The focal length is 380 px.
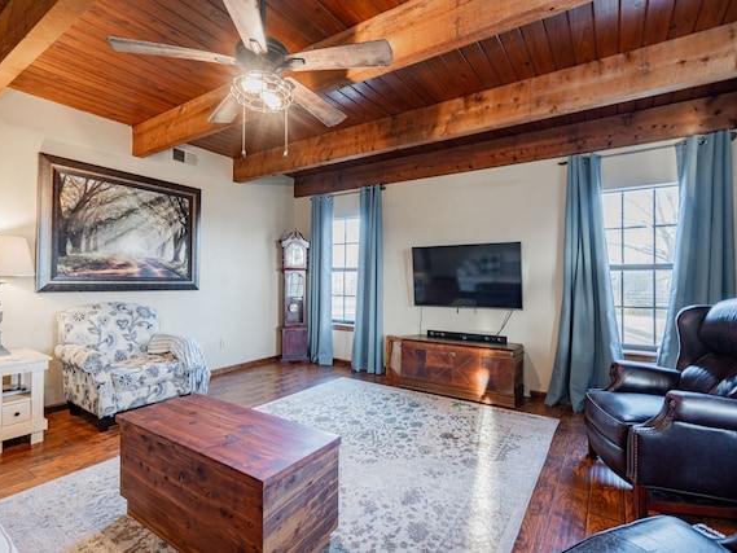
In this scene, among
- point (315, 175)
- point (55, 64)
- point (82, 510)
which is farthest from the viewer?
point (315, 175)

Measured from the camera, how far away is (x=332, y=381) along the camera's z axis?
4.38 meters

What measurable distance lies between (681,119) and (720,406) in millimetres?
2670

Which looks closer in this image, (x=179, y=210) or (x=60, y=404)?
(x=60, y=404)

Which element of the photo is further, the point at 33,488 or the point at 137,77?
the point at 137,77

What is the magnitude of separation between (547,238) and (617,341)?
1.15 meters

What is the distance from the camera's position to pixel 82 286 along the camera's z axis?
3507 mm

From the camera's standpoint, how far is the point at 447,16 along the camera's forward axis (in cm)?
202

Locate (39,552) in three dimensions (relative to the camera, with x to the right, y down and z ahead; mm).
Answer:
(-1433, 1201, 1630)

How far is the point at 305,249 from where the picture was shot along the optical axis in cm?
545

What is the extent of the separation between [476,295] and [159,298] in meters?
3.47

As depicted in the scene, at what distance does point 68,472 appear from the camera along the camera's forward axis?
7.62ft

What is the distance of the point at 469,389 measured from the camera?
3779 mm

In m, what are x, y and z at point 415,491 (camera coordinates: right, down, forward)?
(0.26, 1.22, 2.14)

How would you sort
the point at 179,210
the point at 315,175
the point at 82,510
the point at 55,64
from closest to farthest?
the point at 82,510 → the point at 55,64 → the point at 179,210 → the point at 315,175

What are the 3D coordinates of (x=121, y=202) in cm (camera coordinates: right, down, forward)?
(-249, -74, 377)

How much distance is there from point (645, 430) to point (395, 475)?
1.36 m

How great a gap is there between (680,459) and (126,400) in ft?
11.9

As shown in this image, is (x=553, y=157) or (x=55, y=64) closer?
(x=55, y=64)

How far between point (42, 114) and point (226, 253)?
85.3 inches

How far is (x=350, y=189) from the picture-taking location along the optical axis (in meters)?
5.20

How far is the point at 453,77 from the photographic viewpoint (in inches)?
113

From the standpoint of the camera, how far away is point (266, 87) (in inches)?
80.8
